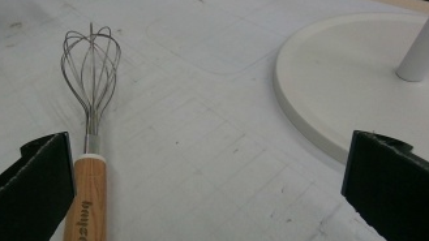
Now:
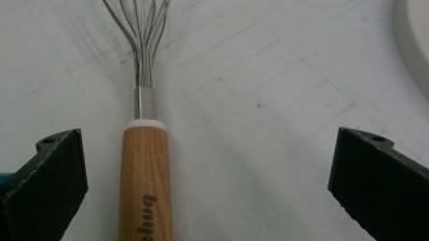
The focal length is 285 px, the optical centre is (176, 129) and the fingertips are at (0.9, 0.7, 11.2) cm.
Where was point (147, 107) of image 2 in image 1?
[92, 147]
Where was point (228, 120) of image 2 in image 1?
[154, 154]
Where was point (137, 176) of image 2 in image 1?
[79, 189]
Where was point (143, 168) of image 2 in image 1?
[84, 184]
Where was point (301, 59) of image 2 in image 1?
[209, 109]
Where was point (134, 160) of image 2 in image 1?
[78, 179]
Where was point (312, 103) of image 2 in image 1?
[214, 137]
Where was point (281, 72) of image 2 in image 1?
[193, 119]
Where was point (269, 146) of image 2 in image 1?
[182, 168]
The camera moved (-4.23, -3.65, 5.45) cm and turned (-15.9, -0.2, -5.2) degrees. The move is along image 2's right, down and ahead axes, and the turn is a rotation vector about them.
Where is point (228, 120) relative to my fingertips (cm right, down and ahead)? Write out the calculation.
In image 1: (154, 154)
Lens distortion: small
Without the rotation = (154, 154) rotated by (15.9, 0.2, 5.2) degrees = (156, 72)
Disparity in x = 156 - 228 = -72 px
Pixels from centre = 156 - 176 = -20 px
Depth = (focal length * move right - pixels from centre * move ahead) / disparity = (285 * (-4.23) - (-20) * 5.45) / (-72) = (-1205.55 - (-109)) / (-72) = -1096.55 / (-72) = 15.2 cm
Right of the camera = (x - centre x) * depth / focal length = (228 - 176) * 15.2 / 285 = 2.8 cm
Down from the camera = (y - centre y) * depth / focal length = (120 - 129) * 15.2 / 285 = -0.5 cm
From the fingertips = (right, down, depth) - fingertips = (2.8, -0.5, 15.2) - (0.9, 0.7, 11.2) = (1.9, -1.2, 4.0) cm
Would the fingertips close on that exact spot? no
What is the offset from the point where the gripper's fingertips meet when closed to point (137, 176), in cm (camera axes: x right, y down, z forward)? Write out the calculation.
In image 1: (79, 189)
Lens distortion: small
Without the rotation = (79, 189) rotated by (15.9, 0.2, 5.2) degrees = (80, 100)
Disparity in y = 100 - 176 = -76 px
Pixels from centre = 100 - 129 = -29 px
Depth = (focal length * move down - pixels from centre * move ahead) / disparity = (285 * (-3.65) - (-29) * 5.45) / (-76) = (-1040.25 - (-158.05)) / (-76) = -882.2 / (-76) = 11.6 cm
Right of the camera = (x - centre x) * depth / focal length = (137 - 176) * 11.6 / 285 = -1.6 cm
Down from the camera = (y - centre y) * depth / focal length = (176 - 129) * 11.6 / 285 = 1.9 cm
From the fingertips = (right, down, depth) - fingertips = (-1.6, 1.9, 11.6) - (0.9, 0.7, 11.2) = (-2.5, 1.2, 0.4) cm
Would the fingertips close on that exact spot? maybe
